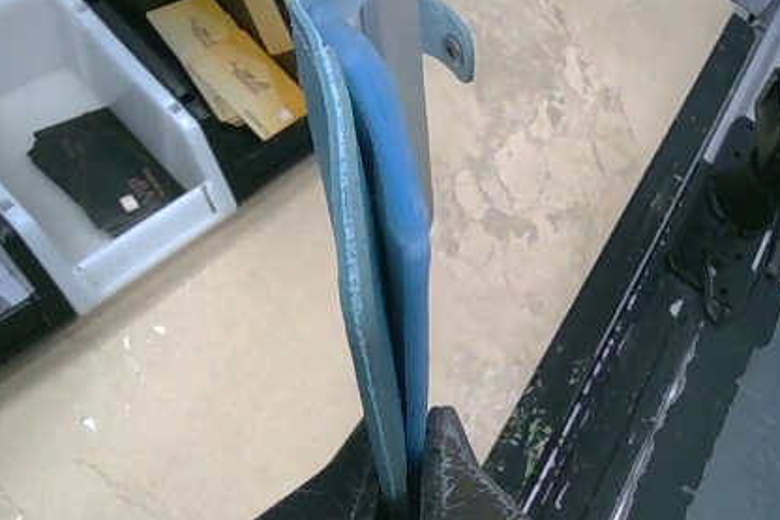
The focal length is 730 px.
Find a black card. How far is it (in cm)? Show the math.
Pixel: (111, 171)
Endpoints: (70, 199), (137, 137)
Apparent size = √((137 − 70)² + (199 − 137)²) = 91 px
Physical size ≈ 6.2 cm
Depth = focal length × physical size / apparent size = 730 × 6.2 / 91 = 49.7 cm
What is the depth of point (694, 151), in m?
0.68
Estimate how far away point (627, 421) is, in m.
0.55
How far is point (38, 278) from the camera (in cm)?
40.9
